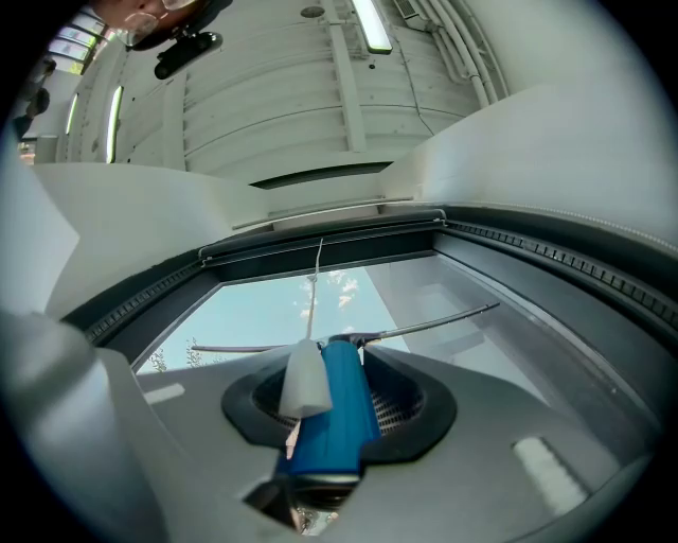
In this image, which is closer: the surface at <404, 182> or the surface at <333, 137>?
The surface at <404, 182>
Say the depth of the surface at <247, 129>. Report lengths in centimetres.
102.3 cm
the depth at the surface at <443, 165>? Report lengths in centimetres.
38.8 cm
